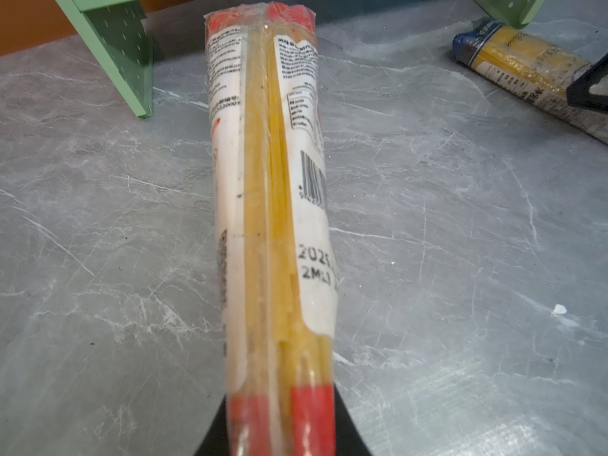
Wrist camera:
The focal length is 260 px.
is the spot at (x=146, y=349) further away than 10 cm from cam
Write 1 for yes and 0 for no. 1
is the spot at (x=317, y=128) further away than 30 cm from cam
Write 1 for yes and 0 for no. 0
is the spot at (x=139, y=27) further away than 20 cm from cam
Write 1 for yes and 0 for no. 1
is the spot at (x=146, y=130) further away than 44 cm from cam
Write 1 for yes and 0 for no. 0
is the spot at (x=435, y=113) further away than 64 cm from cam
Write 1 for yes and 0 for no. 0
